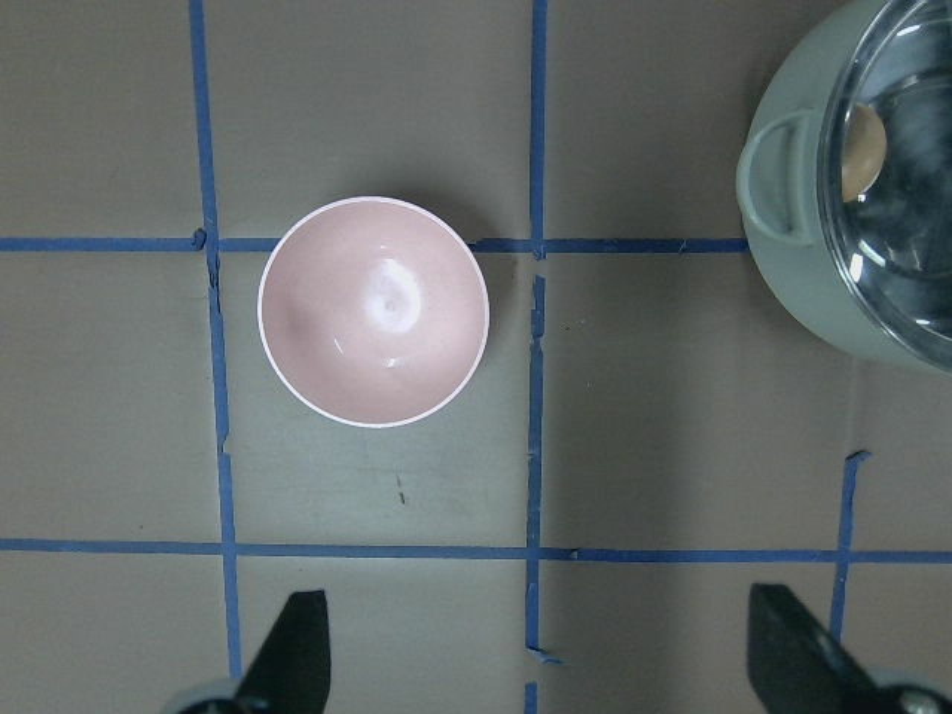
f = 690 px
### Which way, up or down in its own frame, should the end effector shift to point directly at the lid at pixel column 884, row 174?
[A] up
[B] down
A

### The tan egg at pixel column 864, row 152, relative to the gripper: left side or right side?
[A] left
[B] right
B

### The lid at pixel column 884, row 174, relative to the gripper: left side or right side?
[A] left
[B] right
B

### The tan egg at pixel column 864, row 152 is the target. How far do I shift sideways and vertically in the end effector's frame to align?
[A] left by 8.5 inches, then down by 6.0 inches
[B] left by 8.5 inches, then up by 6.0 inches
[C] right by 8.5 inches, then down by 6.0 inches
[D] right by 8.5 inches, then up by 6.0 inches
D

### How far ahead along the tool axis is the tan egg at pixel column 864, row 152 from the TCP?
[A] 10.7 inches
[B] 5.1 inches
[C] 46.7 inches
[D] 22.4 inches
A

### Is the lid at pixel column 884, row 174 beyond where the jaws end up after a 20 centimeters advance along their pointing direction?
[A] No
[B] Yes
B

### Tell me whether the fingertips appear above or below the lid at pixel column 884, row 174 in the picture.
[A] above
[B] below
B

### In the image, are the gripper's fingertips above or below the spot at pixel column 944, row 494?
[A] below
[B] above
A

